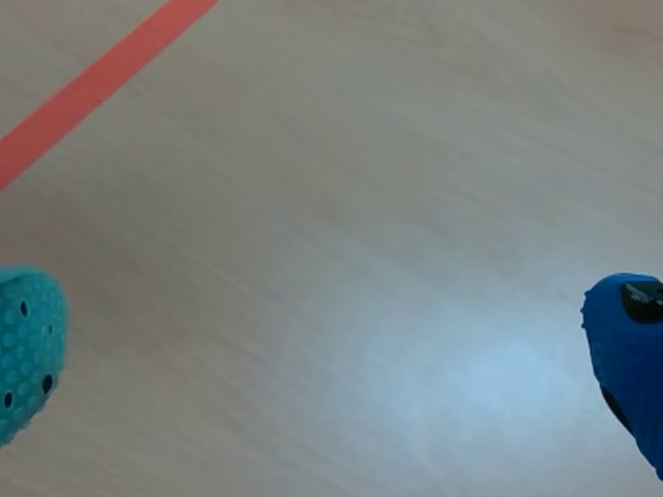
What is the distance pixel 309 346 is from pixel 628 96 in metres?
0.271

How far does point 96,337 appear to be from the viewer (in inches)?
11.20

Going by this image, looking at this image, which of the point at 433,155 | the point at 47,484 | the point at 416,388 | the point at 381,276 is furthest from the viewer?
the point at 433,155

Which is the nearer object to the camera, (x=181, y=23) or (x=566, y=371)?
(x=566, y=371)

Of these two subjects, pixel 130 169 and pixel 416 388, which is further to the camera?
pixel 130 169

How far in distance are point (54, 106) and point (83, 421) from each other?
0.161 metres

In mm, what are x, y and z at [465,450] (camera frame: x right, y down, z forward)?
(62, 93, 285)

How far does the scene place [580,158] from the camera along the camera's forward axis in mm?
373

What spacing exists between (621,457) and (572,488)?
3.2cm

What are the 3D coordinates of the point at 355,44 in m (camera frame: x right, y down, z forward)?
(0.015, -0.121, 0.384)

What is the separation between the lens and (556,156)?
371 mm

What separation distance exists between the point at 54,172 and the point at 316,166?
0.416 feet

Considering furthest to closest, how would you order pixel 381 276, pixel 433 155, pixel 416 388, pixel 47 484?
pixel 433 155
pixel 381 276
pixel 416 388
pixel 47 484

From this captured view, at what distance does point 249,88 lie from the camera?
1.172ft

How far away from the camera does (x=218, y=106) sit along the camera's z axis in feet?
1.145

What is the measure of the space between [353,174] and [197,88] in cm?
9.6

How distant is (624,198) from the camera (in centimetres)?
36.5

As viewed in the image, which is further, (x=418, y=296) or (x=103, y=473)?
(x=418, y=296)

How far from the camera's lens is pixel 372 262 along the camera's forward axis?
12.67 inches

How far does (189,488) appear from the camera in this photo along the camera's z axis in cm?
26.3

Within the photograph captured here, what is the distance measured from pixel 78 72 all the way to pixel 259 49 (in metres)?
0.096

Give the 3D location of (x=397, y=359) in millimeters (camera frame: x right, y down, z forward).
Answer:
(32, 53, 300)

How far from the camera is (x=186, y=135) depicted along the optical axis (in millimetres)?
337
